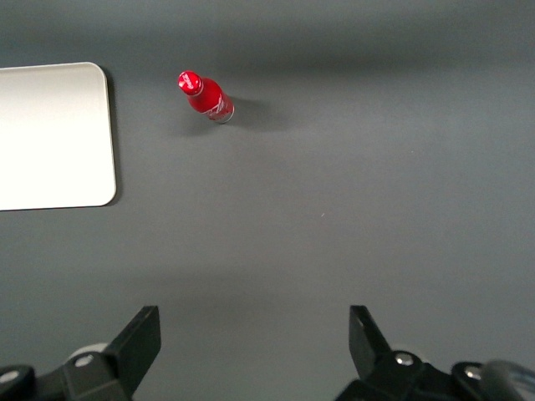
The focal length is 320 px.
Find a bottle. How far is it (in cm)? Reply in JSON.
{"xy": [206, 97], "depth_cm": 44.0}
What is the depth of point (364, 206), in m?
0.59
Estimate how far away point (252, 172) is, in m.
0.59
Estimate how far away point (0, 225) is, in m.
0.62
